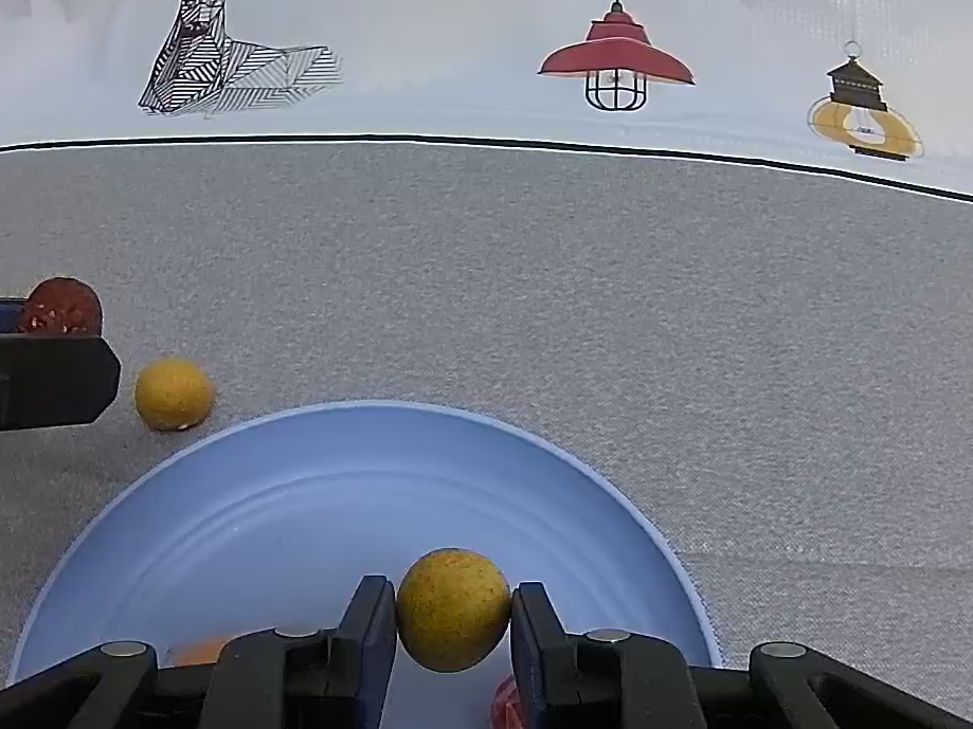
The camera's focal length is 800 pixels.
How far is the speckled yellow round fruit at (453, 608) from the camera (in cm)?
14.2
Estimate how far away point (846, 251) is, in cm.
31.9
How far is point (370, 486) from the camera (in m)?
0.25
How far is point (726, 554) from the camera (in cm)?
24.0
